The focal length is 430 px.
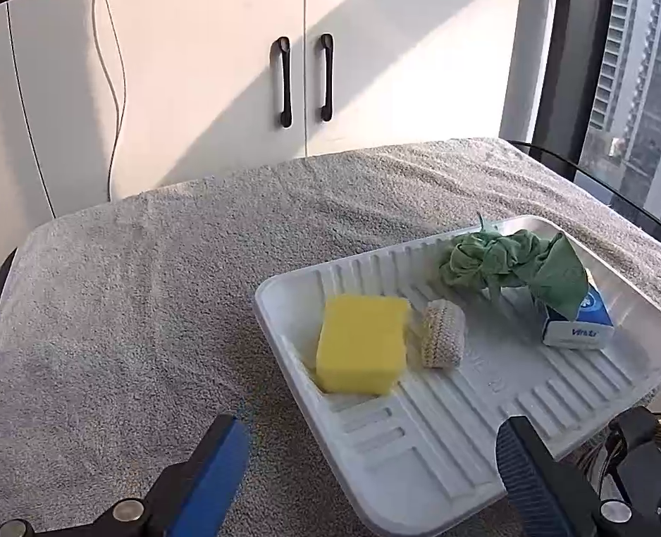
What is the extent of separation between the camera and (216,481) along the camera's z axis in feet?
0.288

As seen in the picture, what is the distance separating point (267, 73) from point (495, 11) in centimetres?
40.1

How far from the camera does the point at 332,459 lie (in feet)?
0.618

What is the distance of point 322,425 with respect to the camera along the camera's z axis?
0.671ft

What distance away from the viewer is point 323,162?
53.9cm

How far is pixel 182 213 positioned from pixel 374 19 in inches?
15.30

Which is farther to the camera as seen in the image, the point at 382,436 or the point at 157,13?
the point at 157,13

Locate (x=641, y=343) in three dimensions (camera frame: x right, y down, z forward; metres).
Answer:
(0.246, 0.055, 0.277)

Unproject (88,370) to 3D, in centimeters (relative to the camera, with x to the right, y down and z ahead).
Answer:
(-17.7, 6.9, 27.4)

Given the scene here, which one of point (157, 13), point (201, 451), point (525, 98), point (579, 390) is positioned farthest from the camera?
point (525, 98)

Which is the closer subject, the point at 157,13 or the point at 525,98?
the point at 157,13

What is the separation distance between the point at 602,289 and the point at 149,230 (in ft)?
1.409

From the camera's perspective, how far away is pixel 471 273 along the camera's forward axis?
0.299 m

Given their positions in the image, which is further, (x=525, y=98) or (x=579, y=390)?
(x=525, y=98)

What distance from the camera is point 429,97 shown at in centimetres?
66.7

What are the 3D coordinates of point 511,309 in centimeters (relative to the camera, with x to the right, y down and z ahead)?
(14.0, 3.0, 31.5)

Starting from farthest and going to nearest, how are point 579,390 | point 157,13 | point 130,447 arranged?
point 157,13
point 579,390
point 130,447

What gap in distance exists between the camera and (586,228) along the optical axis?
16.08 inches

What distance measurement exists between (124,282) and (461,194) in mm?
362

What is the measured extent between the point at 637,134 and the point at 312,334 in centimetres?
82.3

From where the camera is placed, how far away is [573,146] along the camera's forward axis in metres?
0.760

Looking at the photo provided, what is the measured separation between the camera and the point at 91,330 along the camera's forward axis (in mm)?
306

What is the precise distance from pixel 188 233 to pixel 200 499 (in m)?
0.361
